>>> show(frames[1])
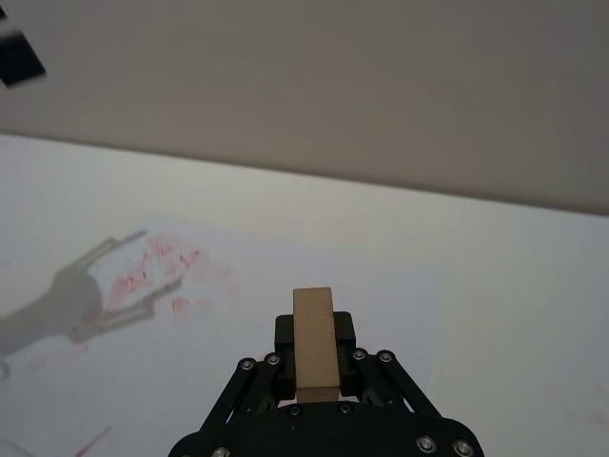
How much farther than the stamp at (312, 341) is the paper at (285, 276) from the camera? Something like 15.0 centimetres.
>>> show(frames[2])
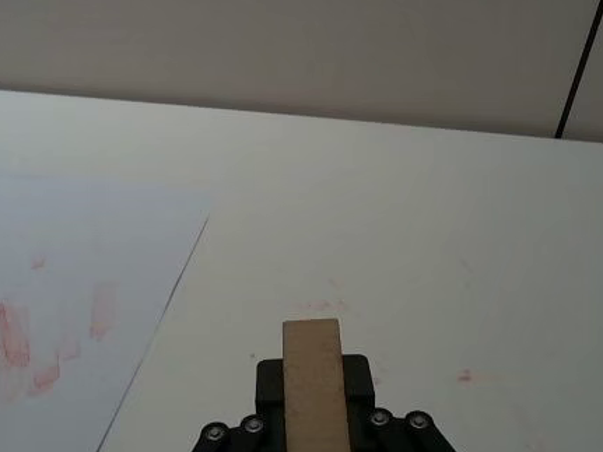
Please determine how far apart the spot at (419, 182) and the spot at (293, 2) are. 15.1 centimetres
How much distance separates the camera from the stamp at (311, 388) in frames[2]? Maybe 15.1 centimetres.
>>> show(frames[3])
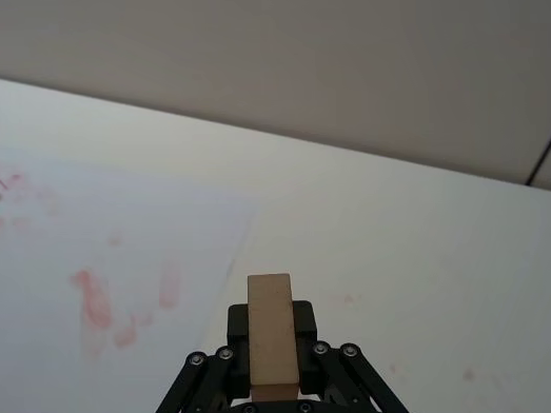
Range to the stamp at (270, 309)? The stamp at (270, 309) sits about 15.4 centimetres away.
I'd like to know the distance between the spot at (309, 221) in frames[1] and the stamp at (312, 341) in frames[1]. Just about 19.9 centimetres.
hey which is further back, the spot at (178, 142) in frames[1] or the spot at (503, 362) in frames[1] The spot at (178, 142) in frames[1] is the farther one.
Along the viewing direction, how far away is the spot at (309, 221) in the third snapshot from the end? Maybe 34.1 centimetres.
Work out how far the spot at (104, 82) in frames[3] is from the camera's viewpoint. Somewhere near 43.2 centimetres.
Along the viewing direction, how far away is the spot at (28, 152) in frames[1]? It's about 46.5 centimetres away.
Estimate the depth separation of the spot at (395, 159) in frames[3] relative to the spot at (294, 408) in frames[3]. My estimate is 30.0 centimetres.
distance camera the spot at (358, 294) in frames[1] Somewhere near 28.2 centimetres.
